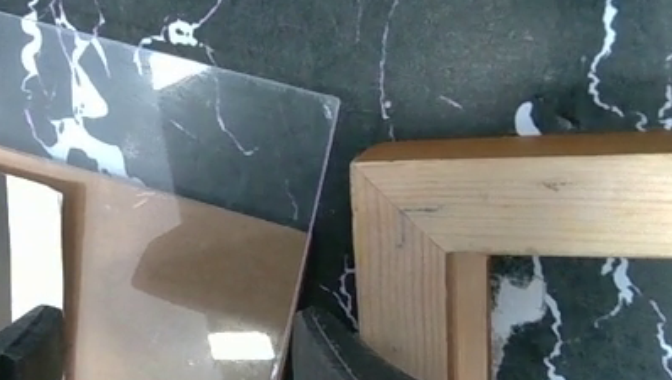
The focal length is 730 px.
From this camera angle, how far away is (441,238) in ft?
0.401

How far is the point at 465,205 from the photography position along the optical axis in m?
0.120

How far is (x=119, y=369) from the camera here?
16.3 cm

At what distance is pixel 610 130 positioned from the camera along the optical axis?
0.129m

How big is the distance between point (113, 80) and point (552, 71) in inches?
3.37

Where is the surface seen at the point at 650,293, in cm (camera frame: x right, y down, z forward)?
(5.2, 1.8, 13.3)

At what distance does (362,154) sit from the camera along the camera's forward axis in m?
0.128

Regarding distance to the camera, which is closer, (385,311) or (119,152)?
(385,311)

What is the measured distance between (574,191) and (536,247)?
10 millimetres

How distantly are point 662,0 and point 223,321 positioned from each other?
98 millimetres

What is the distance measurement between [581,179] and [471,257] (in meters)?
0.024

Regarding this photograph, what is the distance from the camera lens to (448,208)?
121 millimetres

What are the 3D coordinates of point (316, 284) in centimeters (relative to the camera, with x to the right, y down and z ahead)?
(-0.4, 1.9, 14.9)

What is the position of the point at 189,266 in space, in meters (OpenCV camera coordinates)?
(-0.031, 0.016, 0.154)

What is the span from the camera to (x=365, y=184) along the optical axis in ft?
0.404

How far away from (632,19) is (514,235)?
0.039m

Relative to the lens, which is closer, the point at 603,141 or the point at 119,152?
the point at 603,141

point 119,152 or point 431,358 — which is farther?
point 119,152

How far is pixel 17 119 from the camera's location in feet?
0.530

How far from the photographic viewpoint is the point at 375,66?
0.137 meters

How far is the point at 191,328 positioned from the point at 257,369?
17mm
